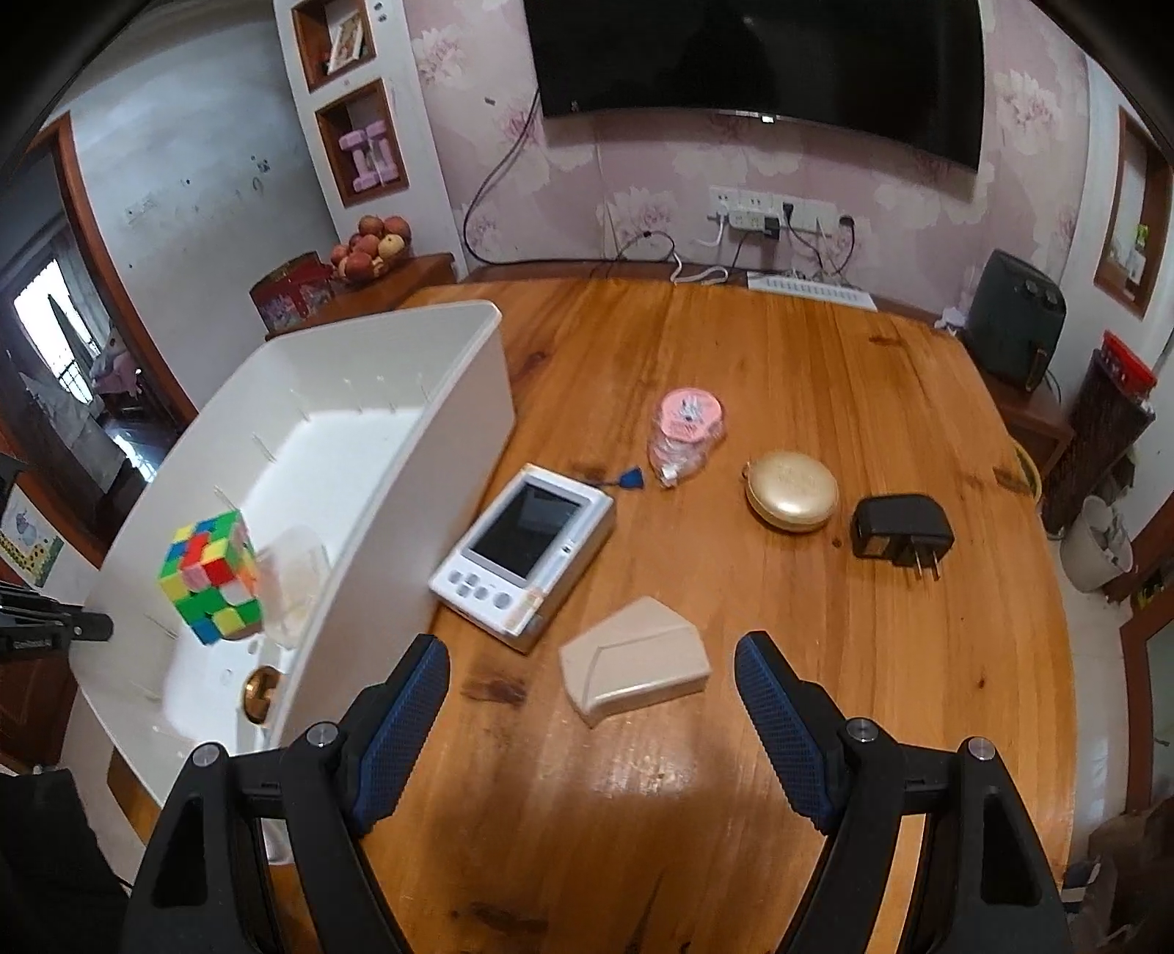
Operator: Does dragging the gold-capped bottle @ [258, 689] rightward take it away from the middle of the image?
Robot: No.
Operator: To push the gold-capped bottle @ [258, 689] off the nearer of the photo's left and right edges, which side of it do I poke, left or right?
Robot: Right.
